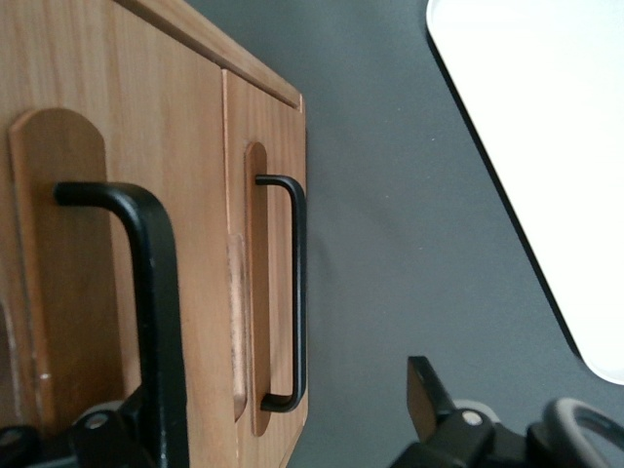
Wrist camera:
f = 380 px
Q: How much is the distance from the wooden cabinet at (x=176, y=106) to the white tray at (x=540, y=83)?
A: About 29.7 centimetres.
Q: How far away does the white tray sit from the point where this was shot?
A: About 31.1 centimetres.
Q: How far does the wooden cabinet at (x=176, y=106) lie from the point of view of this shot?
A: About 16.6 centimetres.
